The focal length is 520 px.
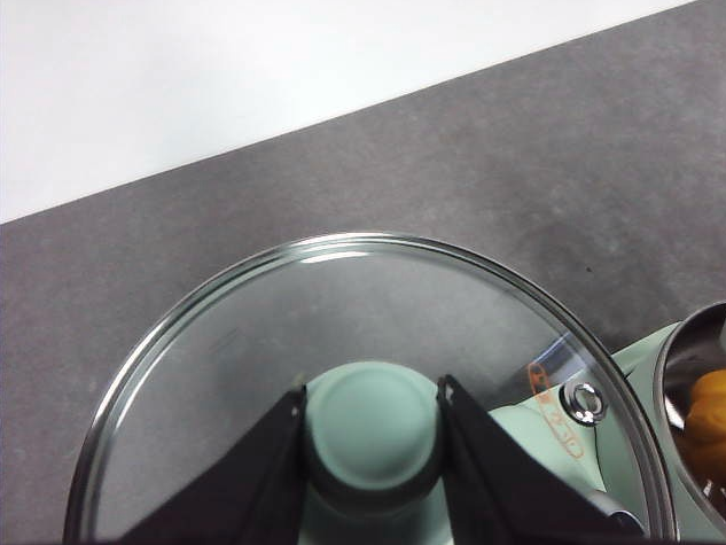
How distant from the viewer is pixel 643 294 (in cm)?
46.6

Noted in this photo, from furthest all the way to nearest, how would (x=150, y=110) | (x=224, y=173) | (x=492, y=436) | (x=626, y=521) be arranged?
(x=224, y=173)
(x=150, y=110)
(x=626, y=521)
(x=492, y=436)

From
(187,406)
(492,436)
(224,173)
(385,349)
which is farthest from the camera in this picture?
(224,173)

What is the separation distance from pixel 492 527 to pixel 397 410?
3.1 cm

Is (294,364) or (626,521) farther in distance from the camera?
(294,364)

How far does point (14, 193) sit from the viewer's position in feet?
1.578

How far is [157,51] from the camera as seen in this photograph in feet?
1.434

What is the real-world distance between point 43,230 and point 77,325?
0.116 m

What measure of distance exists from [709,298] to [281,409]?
48.6 centimetres

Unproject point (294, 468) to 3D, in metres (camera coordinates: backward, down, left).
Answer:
(-0.101, 0.038, 0.013)

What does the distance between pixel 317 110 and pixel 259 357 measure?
455 millimetres

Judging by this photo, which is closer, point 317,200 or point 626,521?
point 626,521

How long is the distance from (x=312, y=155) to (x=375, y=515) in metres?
0.490

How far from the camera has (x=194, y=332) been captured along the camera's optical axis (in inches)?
6.15

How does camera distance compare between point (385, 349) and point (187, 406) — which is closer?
point (187, 406)

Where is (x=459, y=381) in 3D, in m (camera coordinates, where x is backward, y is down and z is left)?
(-0.162, 0.034, -0.030)

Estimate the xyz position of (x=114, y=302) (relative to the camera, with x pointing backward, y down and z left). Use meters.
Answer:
(-0.456, 0.026, 0.214)

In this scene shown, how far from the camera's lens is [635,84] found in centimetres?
62.4

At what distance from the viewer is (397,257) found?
173 millimetres

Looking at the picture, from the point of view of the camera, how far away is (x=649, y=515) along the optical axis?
0.443 ft

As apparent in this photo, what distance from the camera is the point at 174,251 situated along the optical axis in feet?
1.591

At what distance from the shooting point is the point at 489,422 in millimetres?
96

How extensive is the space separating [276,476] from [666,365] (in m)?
0.298
